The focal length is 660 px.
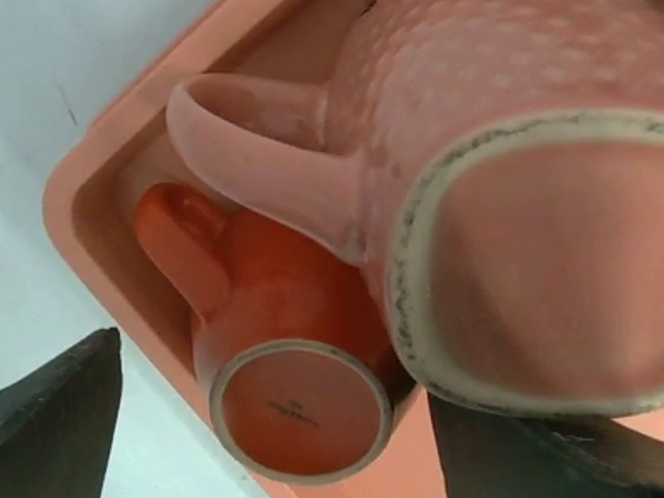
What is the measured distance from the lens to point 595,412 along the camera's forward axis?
89 mm

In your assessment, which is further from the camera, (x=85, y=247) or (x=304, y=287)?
(x=85, y=247)

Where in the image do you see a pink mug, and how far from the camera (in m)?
[546,191], 0.076 m

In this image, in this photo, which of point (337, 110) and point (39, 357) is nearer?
point (337, 110)

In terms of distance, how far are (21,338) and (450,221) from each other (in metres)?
0.186

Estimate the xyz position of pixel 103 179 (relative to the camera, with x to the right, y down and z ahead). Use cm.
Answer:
(-5.7, -1.7, 16.2)

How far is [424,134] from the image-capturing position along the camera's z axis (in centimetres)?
8.1

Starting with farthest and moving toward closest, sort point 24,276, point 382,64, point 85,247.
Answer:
1. point 24,276
2. point 85,247
3. point 382,64

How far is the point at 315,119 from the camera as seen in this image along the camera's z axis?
0.412 ft

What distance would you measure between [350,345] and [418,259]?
5.1cm

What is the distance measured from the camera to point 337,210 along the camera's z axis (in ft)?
0.311

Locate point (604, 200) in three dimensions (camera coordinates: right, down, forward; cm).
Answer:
(3.0, -0.5, 7.6)

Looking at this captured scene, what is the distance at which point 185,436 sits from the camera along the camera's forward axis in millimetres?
229

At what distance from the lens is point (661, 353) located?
0.271ft

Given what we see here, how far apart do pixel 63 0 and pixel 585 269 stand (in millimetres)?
149

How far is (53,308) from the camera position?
0.688 ft

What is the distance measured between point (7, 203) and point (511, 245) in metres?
0.167

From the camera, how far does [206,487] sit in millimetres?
239
